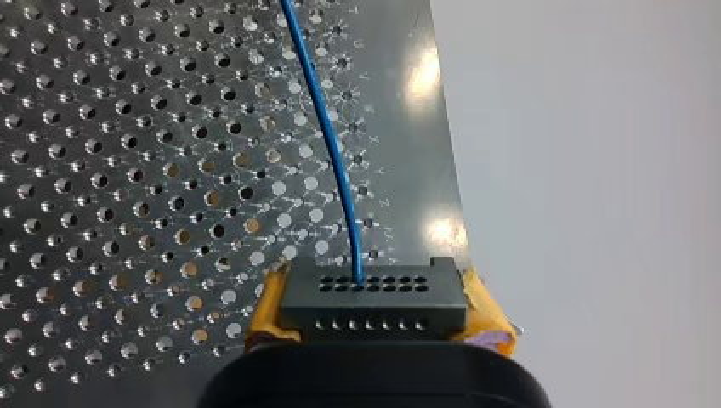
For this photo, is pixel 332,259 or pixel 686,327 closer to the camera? pixel 332,259
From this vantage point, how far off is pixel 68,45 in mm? 295 millimetres
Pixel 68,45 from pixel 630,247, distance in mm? 383 millimetres
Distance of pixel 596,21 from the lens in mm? 349 millimetres
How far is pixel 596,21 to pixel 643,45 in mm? 39 millimetres
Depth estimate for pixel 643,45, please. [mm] 355 millimetres
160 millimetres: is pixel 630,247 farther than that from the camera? yes
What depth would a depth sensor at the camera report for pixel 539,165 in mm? 348 millimetres
